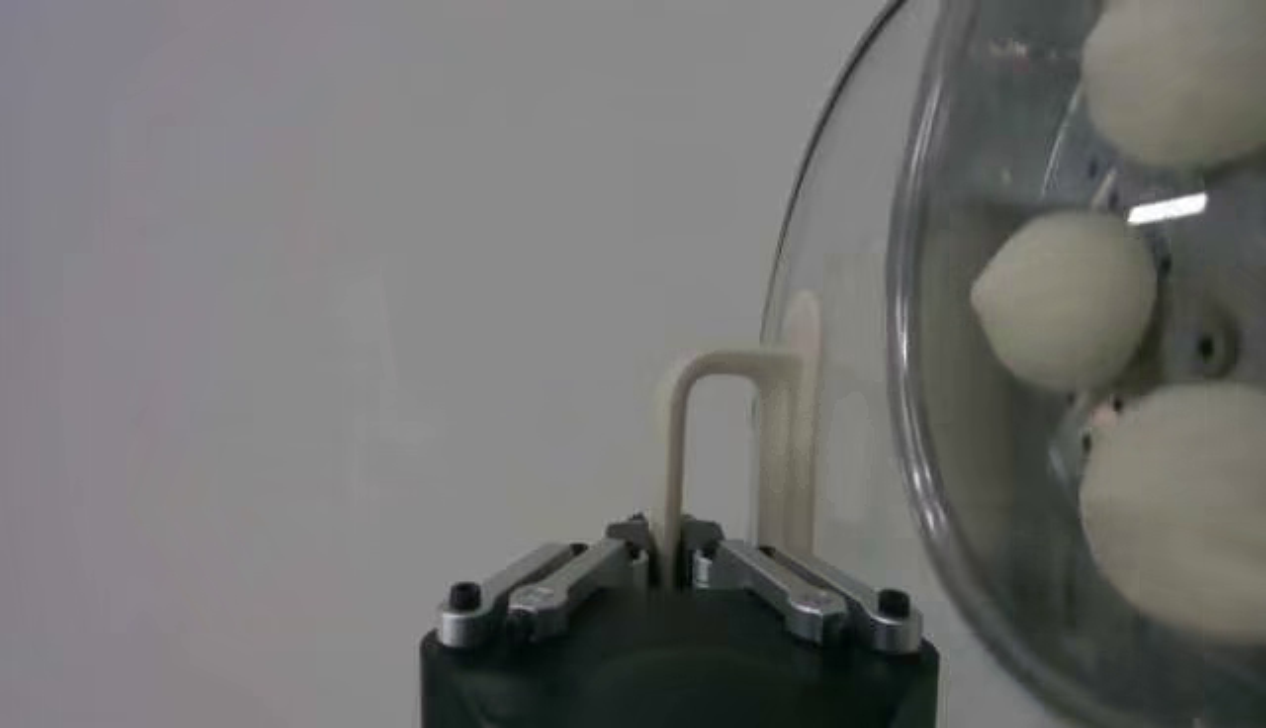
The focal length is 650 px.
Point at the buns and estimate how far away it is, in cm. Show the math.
Location: (1067, 297)
Opposite edges: (1010, 237), (1129, 356)
Span in the image = √((1129 - 1010)² + (356 - 237)²) = 168 px
True span ≈ 6.6 cm
Distance from the camera = focal length · true span / span in the image = 650 · 6.6 / 168 = 25.5 cm
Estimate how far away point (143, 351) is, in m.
0.55
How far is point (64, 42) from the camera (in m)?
0.55
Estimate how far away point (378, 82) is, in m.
0.53
